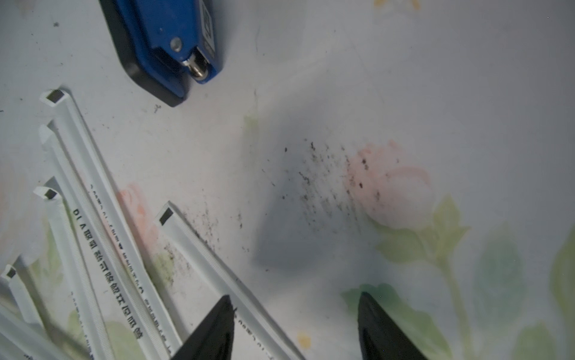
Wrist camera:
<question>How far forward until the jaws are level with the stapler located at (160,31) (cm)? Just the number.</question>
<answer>5.1</answer>
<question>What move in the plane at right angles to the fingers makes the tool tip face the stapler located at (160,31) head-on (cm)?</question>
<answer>left by 6.1, up by 10.6</answer>
